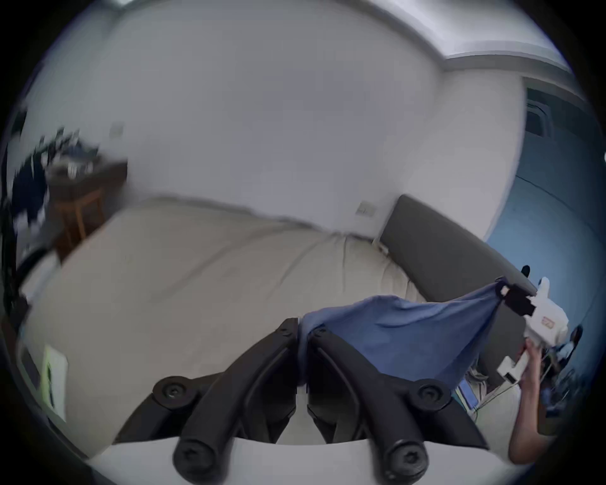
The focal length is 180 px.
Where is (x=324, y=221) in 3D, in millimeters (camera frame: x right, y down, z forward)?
(173, -176, 1426)

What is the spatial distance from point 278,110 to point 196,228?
0.889 m

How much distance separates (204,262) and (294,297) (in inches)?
15.81

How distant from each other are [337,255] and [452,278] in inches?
29.22

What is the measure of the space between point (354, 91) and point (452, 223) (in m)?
1.098

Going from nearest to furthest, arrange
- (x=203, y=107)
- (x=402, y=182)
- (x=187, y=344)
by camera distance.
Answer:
(x=187, y=344), (x=203, y=107), (x=402, y=182)

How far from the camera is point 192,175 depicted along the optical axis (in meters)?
1.064

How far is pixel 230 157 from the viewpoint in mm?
1060

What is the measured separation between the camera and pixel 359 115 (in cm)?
102.5

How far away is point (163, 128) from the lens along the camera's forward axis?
0.826m

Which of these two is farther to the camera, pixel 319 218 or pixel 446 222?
pixel 319 218

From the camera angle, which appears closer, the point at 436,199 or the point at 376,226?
the point at 436,199

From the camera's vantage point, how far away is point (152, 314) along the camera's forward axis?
1.295ft

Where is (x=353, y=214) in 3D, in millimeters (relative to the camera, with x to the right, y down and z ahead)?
(419, -234, 1439)

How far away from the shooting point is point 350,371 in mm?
58

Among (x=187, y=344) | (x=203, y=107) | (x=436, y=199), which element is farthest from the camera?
(x=436, y=199)

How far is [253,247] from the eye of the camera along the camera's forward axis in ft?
2.934

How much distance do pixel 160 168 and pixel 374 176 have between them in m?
1.644

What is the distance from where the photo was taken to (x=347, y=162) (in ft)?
3.957

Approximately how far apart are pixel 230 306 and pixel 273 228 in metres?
0.682

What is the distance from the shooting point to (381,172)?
1.277 metres

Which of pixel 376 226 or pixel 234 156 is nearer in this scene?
pixel 234 156

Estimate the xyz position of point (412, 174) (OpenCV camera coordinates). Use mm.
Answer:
(959, -600, 1316)
